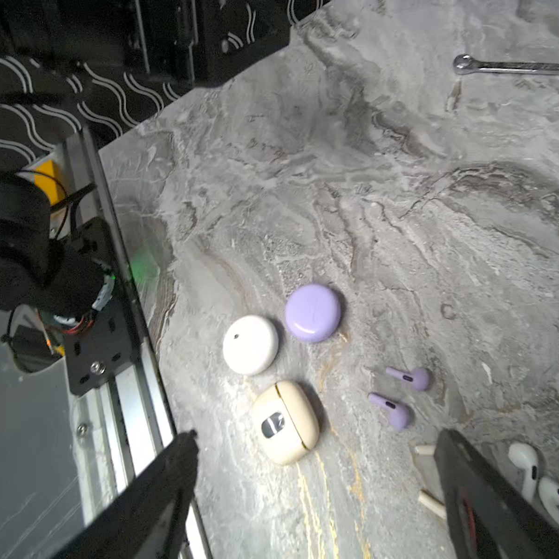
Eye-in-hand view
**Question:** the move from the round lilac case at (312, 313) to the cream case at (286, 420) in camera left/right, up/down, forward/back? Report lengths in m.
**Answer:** left: 0.018, down: 0.070 and back: 0.034

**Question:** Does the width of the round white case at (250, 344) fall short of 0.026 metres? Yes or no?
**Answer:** no

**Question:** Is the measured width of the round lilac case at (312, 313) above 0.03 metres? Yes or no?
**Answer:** yes

